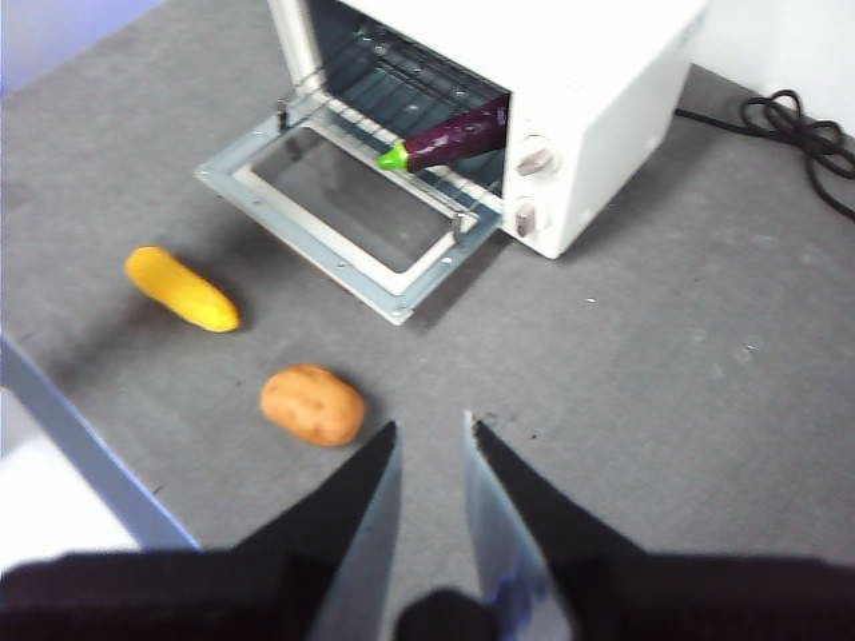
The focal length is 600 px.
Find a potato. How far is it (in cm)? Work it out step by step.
Position in the image: (307, 399)
Edges: (271, 377), (357, 433)
Apparent size = √((357 - 271)² + (433 - 377)²) = 103 px
Actual size ≈ 8.9 cm
Distance from the camera = focal length × actual size / apparent size = 600 × 8.9 / 103 = 51.8 cm
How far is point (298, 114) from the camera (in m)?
0.679
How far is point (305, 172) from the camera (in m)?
0.687
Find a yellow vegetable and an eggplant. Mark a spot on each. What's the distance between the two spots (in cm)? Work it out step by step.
Yellow vegetable: pixel (152, 267), depth ≈ 58.5 cm
Eggplant: pixel (473, 132), depth ≈ 55.9 cm
Offset in the image plane ≈ 33.2 cm
Depth offset = 58.5 - 55.9 = 2.6 cm
Total distance = √(offset in the image plane² + depth offset²) = √(33.2² + 2.6²) = 33.3 cm
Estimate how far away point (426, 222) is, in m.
0.650
